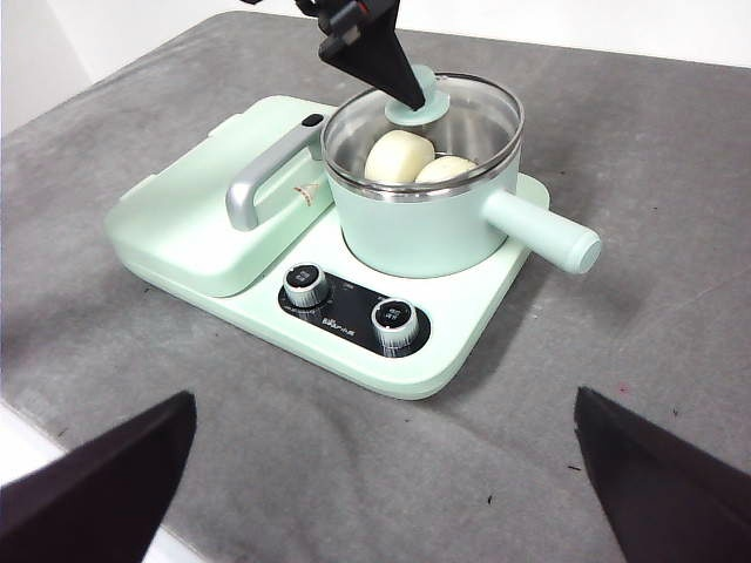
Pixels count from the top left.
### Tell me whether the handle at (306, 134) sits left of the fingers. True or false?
true

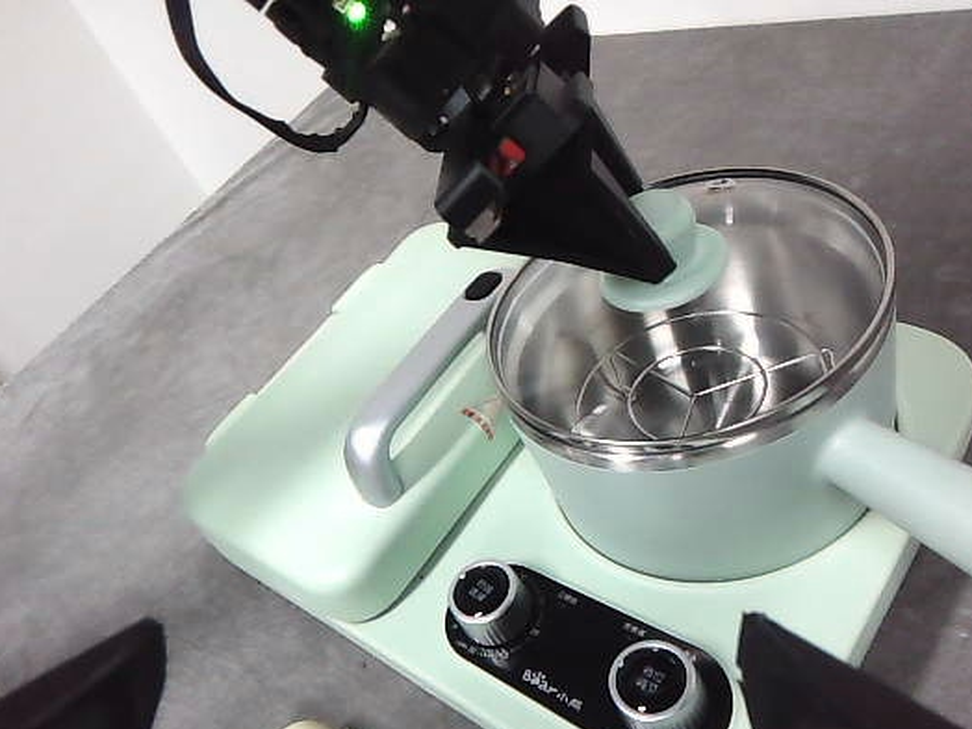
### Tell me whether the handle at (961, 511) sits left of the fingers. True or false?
false

